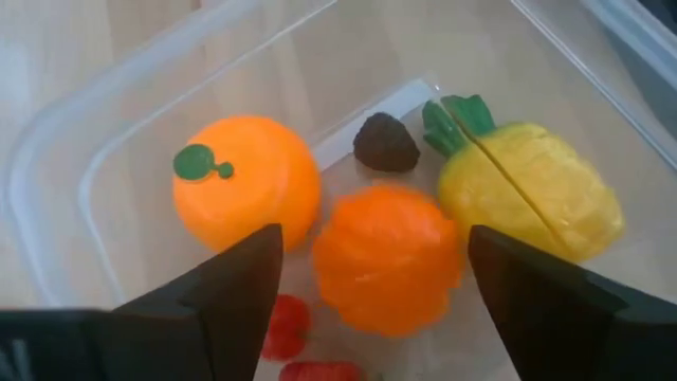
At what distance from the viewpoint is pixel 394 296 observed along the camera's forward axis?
4.37 inches

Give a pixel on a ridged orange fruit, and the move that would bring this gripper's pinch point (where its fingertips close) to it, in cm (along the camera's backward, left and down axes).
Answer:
(386,259), offset (0.0, -0.5, 0.4)

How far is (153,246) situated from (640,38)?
247 mm

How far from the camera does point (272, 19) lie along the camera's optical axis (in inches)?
7.03

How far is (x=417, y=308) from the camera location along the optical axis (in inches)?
4.42

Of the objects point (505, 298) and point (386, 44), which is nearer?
point (505, 298)

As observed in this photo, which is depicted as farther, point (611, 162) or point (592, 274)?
point (611, 162)

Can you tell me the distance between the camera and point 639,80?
15.7 centimetres

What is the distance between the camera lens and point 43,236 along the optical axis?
0.162 metres

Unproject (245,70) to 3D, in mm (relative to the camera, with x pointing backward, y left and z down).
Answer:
(-174, 47, -59)

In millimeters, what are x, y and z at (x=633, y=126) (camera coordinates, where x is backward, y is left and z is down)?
(-153, -133, -27)

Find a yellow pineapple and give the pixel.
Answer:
[529,184]

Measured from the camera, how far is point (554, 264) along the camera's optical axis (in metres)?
0.077

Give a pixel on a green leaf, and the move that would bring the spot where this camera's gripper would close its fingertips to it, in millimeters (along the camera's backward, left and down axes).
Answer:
[194, 162], offset (-1, 57, -27)

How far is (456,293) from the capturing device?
0.143 metres

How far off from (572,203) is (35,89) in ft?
0.819

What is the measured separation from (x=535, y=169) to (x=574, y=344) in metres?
0.057

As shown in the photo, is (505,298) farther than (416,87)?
No

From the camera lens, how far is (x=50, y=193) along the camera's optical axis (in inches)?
6.56

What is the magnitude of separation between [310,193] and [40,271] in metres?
0.140
